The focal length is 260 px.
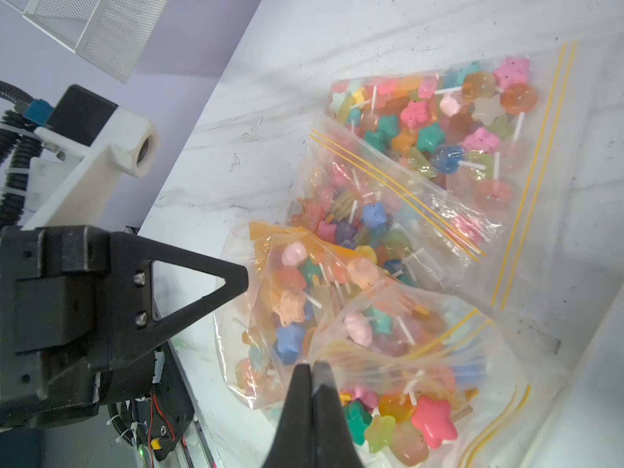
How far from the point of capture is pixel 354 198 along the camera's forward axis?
0.242 metres

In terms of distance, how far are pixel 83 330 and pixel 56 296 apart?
0.021 metres

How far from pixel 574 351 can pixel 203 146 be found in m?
0.495

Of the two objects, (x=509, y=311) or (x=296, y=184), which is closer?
(x=509, y=311)

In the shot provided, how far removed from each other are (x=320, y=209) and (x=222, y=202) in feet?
0.594

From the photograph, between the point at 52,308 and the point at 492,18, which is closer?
the point at 52,308

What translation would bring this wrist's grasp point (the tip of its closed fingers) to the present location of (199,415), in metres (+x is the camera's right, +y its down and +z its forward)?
(-0.128, 0.144, 0.205)

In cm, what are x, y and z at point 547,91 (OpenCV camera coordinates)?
(16.9, -9.5, 18.7)

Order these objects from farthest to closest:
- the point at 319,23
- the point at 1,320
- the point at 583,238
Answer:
the point at 319,23
the point at 583,238
the point at 1,320

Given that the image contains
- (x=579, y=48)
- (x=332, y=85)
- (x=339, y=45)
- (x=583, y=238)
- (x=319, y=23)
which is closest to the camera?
(x=583, y=238)

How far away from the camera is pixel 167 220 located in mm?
454

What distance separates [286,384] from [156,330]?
0.085 meters

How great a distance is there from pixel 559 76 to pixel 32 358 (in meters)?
0.338

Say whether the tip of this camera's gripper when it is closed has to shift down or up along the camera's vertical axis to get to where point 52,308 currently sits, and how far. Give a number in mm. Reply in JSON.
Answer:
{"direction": "up", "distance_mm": 19}

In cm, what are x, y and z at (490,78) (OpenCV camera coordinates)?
(13.7, -11.1, 19.9)

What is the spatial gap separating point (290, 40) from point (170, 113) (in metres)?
0.267

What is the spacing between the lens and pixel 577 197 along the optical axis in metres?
0.166

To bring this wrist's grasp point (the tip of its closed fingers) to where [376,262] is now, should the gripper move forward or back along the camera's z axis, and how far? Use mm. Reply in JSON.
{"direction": "forward", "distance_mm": 119}

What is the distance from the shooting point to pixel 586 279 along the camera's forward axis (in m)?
0.155

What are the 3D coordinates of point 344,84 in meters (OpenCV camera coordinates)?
(0.036, -0.158, 0.293)

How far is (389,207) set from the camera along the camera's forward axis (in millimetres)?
221

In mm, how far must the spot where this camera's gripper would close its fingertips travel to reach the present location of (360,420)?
83

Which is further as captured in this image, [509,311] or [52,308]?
[509,311]

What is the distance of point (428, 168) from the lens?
0.685ft

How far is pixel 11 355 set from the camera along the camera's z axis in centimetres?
10.4

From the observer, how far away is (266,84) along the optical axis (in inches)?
15.36

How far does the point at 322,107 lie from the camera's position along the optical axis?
312mm
